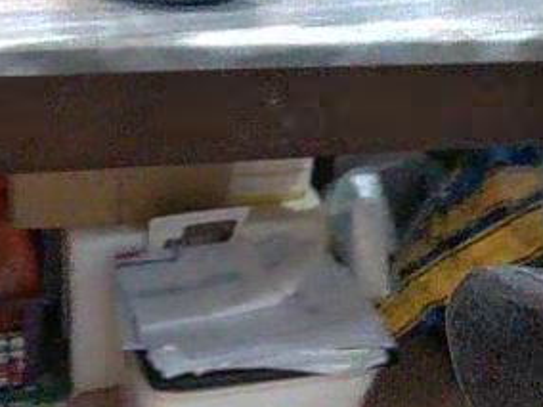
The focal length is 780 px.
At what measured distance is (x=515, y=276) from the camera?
10.0cm

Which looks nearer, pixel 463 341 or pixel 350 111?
pixel 463 341

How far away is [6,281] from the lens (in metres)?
1.058

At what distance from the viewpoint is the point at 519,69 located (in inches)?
21.96

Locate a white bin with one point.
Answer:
[243,373]

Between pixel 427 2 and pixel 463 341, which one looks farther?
pixel 427 2

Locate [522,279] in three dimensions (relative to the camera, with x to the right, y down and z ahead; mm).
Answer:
(30, 9, 99)

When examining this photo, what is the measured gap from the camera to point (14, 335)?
1086 mm

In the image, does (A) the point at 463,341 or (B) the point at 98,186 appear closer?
(A) the point at 463,341

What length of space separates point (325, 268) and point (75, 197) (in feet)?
1.158

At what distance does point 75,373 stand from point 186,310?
28.0cm

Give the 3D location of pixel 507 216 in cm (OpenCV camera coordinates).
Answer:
(29.1, 1.7, 101.0)

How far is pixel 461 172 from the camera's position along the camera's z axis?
1114 millimetres

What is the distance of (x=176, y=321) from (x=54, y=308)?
28.1cm

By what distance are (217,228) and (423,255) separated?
12.29 inches

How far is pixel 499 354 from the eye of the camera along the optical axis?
98mm

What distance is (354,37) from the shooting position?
485 mm

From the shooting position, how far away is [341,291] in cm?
103.6
